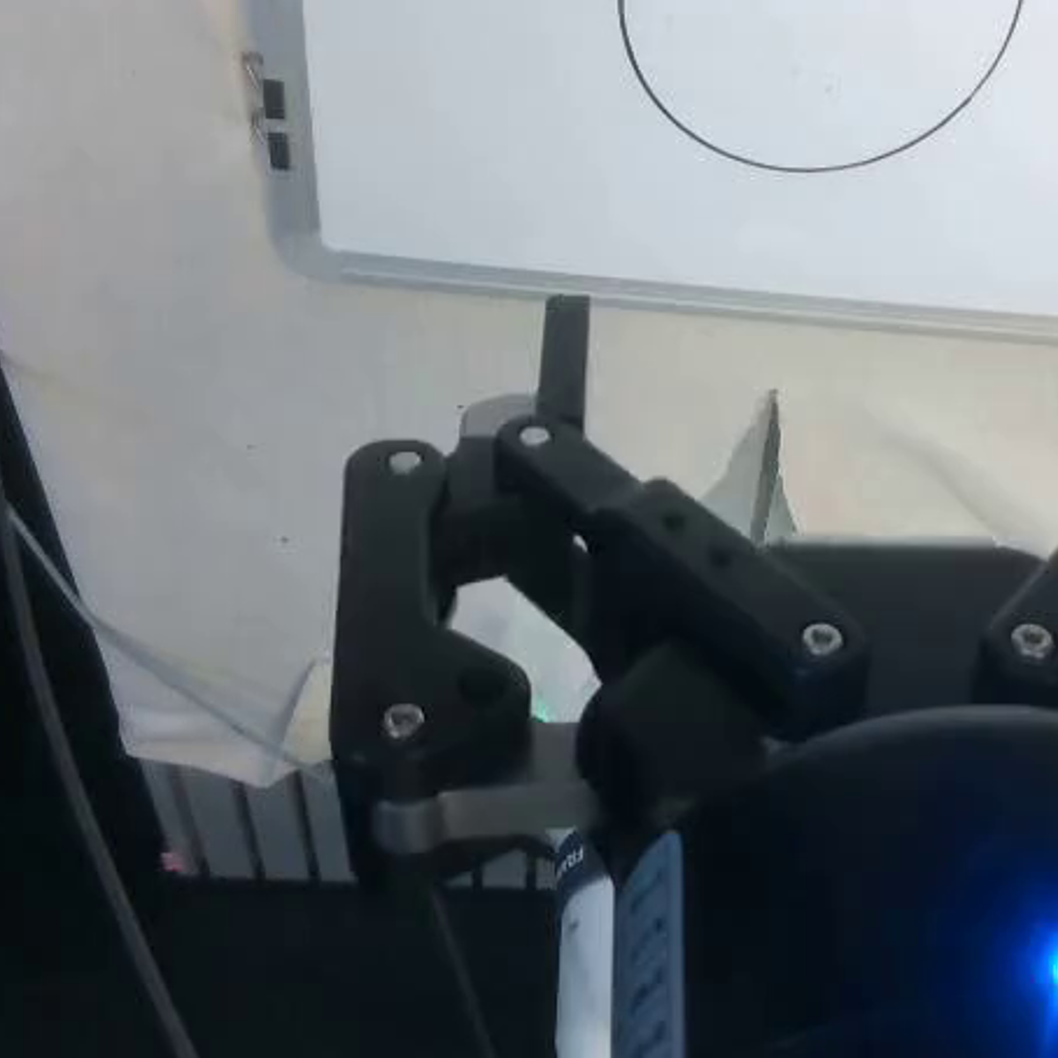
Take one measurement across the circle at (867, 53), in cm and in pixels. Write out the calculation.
Real span: about 14.0 cm
Endpoints: (632, 53), (996, 53)
Apparent span = 996 - 632 = 364 px
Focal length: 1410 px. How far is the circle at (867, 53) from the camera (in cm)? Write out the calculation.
Distance from the camera = focal length * real span / apparent span = 1410 * 14.0 / 364 = 54.2 cm
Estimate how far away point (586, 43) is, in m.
0.547
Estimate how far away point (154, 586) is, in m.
0.806
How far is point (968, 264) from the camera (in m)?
0.626
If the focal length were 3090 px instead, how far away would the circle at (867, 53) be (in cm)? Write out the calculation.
Distance from the camera = focal length * real span / apparent span = 3090 * 14.0 / 364 = 118.8 cm
